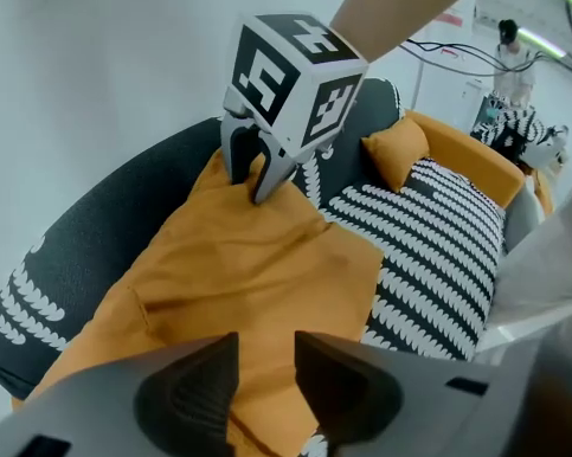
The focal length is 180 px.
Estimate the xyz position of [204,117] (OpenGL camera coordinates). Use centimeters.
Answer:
(-14.2, 20.5, -28.0)

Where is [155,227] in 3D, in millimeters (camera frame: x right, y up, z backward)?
(-202, 4, -237)

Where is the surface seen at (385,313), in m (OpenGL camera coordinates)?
(0.200, -0.162, -0.313)

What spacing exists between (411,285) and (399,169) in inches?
13.96

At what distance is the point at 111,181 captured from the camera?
197 mm

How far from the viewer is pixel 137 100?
0.19m

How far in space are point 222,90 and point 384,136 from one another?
482 millimetres

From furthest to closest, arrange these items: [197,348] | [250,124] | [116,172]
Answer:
[116,172] → [250,124] → [197,348]

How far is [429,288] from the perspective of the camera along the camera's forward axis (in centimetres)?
33.3

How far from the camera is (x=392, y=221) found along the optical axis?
456 millimetres

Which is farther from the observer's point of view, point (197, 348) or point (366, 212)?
point (366, 212)

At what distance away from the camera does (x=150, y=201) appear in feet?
0.75

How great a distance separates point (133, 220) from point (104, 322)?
17.0 cm

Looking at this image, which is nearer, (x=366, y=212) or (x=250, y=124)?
(x=250, y=124)

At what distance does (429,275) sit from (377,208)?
223 millimetres

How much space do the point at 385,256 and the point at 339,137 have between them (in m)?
0.32

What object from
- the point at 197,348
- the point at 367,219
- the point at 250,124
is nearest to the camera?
the point at 197,348

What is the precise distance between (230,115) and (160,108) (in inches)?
6.35

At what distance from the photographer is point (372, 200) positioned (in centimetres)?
51.5

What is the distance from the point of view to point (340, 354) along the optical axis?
0.06m

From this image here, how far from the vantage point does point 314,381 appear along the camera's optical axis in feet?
0.23

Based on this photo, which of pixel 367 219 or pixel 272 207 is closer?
pixel 272 207

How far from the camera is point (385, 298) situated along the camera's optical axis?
33.1 centimetres
